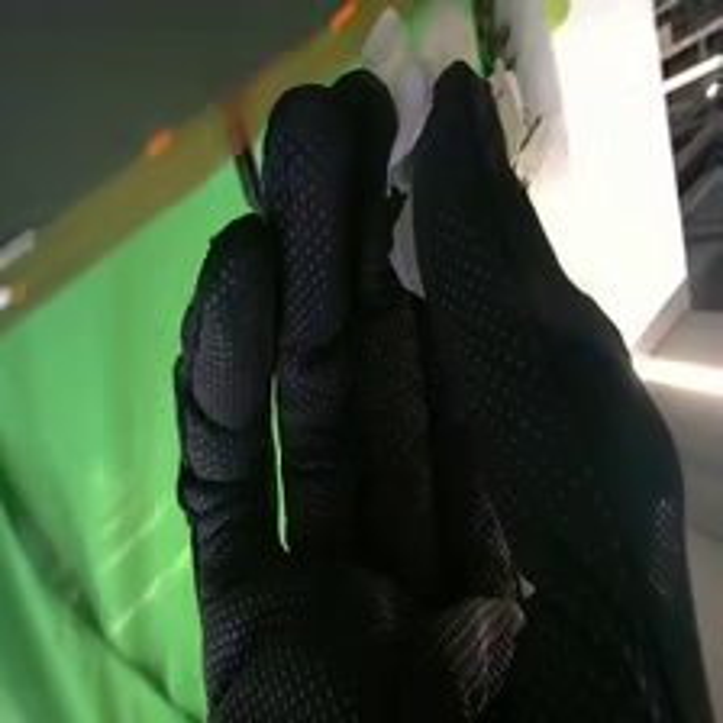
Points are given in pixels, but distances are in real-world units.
d(pixel (121,566), pixel (66,459)): 23.9 cm.
d(pixel (79,595), pixel (169,614)): 25.1 cm.
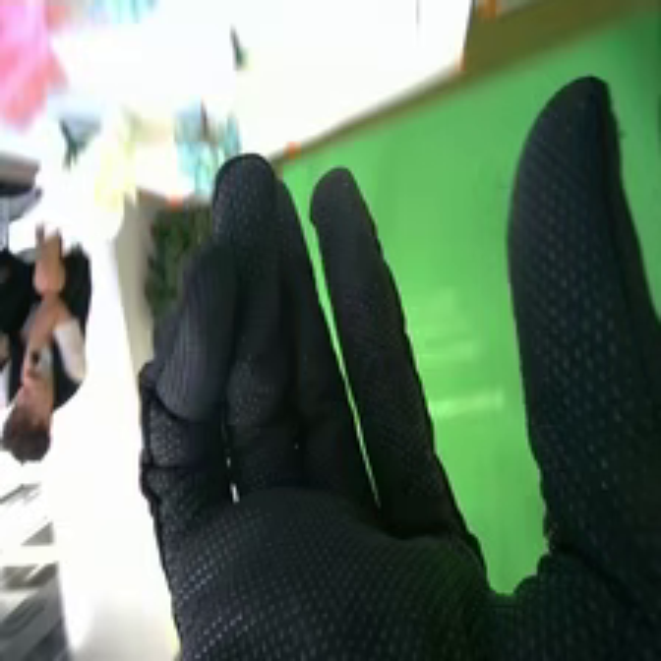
d(pixel (399,184), pixel (119,278)): 230.7 cm.
d(pixel (464,420), pixel (414,264)): 35.0 cm.
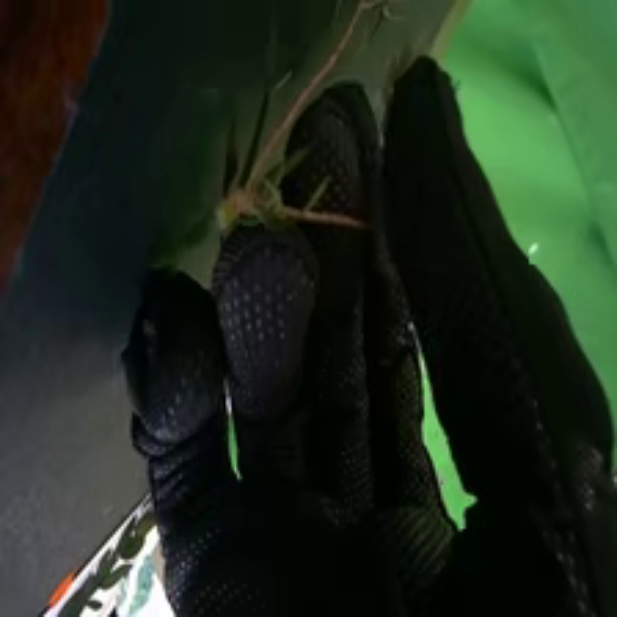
d(pixel (491,144), pixel (516,39)): 21.4 cm.
d(pixel (483,89), pixel (477,119)): 6.1 cm.
